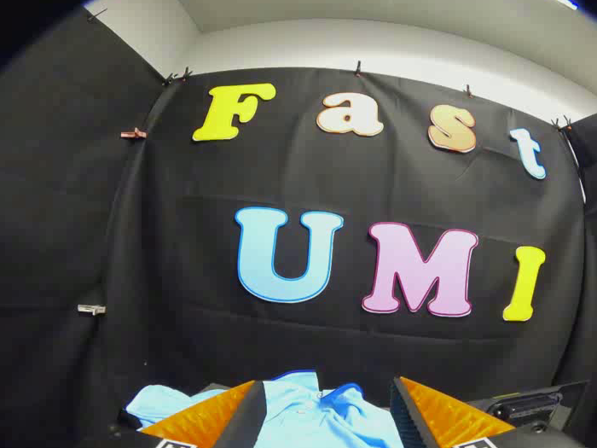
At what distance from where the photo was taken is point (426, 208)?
833mm

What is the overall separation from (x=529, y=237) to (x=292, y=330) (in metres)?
0.952

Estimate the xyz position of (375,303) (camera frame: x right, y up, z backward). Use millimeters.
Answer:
(230, -271, -769)

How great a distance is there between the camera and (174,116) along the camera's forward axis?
1.006 meters

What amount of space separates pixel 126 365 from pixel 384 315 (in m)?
0.964

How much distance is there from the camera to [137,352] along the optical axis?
77.4cm

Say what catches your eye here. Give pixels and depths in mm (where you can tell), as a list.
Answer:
- black cloth booth wall (360, 188): 870 mm
- dark panel (535, 406)

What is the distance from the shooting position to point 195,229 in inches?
34.59

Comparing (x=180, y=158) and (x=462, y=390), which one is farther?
(x=180, y=158)

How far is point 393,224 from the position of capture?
827mm

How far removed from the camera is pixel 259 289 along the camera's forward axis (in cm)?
81.2

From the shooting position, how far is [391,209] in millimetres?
841

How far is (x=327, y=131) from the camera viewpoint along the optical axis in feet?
3.077

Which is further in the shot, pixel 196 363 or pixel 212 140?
pixel 212 140

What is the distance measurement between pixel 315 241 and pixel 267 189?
0.832ft

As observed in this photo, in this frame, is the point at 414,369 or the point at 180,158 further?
the point at 180,158

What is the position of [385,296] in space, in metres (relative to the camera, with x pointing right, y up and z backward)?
(0.262, -0.248, -0.772)

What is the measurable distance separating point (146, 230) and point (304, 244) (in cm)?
57.4
